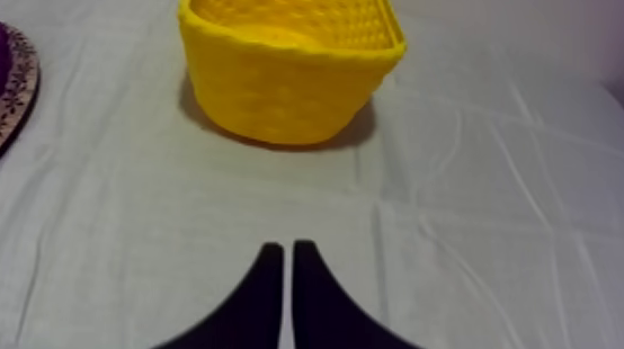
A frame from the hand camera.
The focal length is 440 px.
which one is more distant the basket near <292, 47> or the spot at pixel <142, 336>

basket near <292, 47>

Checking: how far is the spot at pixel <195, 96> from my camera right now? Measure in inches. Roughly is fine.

14

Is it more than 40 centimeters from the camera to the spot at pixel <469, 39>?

yep

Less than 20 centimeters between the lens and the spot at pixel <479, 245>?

nope

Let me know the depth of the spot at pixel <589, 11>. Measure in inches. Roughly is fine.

24

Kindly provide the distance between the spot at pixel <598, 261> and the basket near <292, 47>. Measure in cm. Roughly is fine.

36

